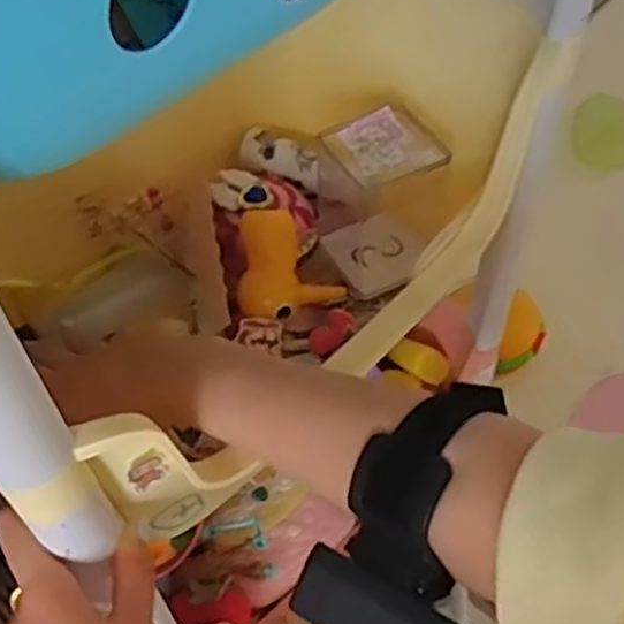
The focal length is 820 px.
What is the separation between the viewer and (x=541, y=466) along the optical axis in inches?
10.62

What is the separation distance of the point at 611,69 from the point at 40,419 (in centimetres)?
113.6

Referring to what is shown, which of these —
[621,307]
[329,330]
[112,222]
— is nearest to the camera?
[329,330]

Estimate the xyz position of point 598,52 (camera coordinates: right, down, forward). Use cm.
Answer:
(41.2, -37.4, 120.8)

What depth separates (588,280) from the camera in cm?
116.6

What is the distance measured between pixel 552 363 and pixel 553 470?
0.965 m

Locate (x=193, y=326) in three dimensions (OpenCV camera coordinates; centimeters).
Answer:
(-8.3, 1.0, 56.9)

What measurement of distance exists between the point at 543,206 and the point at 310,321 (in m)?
0.705

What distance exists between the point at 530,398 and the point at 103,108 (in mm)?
1046

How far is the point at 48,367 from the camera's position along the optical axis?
45.6cm

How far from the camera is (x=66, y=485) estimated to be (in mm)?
305

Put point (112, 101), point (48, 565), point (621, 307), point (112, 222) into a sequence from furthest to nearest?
point (621, 307)
point (112, 222)
point (48, 565)
point (112, 101)

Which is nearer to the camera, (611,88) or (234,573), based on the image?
(234,573)

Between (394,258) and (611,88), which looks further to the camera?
(611,88)

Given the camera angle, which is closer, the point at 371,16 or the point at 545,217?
the point at 371,16

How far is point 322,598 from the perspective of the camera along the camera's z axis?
32.3 cm

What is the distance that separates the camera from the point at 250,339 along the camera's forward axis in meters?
0.531

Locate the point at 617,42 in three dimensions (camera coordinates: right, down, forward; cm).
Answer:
(43.3, -38.3, 119.1)

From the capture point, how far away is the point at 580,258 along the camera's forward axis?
45.83 inches

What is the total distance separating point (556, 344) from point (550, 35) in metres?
0.815

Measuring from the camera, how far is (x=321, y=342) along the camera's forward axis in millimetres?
532

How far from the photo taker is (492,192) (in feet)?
1.553

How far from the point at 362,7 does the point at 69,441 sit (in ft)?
1.264
